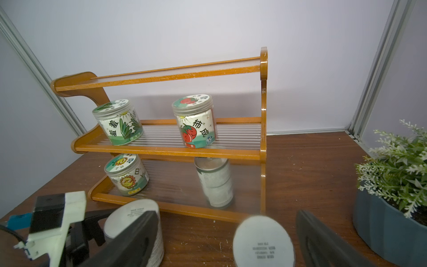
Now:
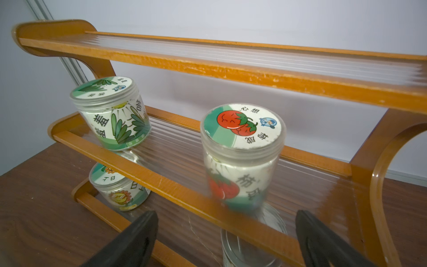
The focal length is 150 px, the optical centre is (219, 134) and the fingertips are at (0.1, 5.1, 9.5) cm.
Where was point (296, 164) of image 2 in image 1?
[234, 124]
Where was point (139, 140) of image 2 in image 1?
[137, 136]
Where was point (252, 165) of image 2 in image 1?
[197, 113]
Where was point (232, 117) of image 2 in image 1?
[187, 99]
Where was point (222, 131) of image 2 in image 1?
[182, 104]
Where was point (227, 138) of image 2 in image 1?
[184, 105]
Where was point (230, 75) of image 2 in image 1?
[178, 77]
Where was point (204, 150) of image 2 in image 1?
[175, 115]
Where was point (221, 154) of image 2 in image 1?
[182, 111]
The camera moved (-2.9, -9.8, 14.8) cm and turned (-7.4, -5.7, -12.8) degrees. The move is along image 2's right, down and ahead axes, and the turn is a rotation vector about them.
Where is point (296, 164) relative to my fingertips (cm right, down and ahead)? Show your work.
Match in image 1: (234, 124)
Lens distortion: small
Without the rotation = (234, 124) rotated by (7.4, 5.7, 12.8) degrees = (254, 110)
Disparity in y = 110 - 164 = -54 px
Pixels from centre = 110 - 134 = -24 px
Depth = (focal length · move down - pixels from centre · move ahead) / disparity = (150 · (-9.8) - (-24) · 14.8) / (-54) = (-1470 - (-355.2)) / (-54) = -1114.8 / (-54) = 20.6 cm
Right of the camera ≈ 10.5 cm
Down from the camera ≈ 3.8 cm
Offset = (right, down, depth) - fingertips = (10.5, 3.8, 20.6) - (0.1, 5.1, 9.5) = (10.4, -1.3, 11.1) cm
Between the fingers? no
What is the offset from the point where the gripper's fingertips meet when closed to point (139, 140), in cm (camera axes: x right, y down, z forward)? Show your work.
Match in image 1: (137, 136)
Lens distortion: small
Without the rotation = (137, 136) rotated by (7.4, 5.7, 12.8) degrees = (158, 101)
Disparity in y = 101 - 140 = -39 px
Pixels from centre = 101 - 134 = -33 px
Depth = (focal length · move down - pixels from centre · move ahead) / disparity = (150 · (-9.8) - (-33) · 14.8) / (-39) = (-1470 - (-488.4)) / (-39) = -981.6 / (-39) = 25.2 cm
Right of the camera ≈ -13.7 cm
Down from the camera ≈ 0.9 cm
Offset = (right, down, depth) - fingertips = (-13.7, 0.9, 25.2) - (0.1, 5.1, 9.5) = (-13.8, -4.2, 15.7) cm
Between the fingers? no
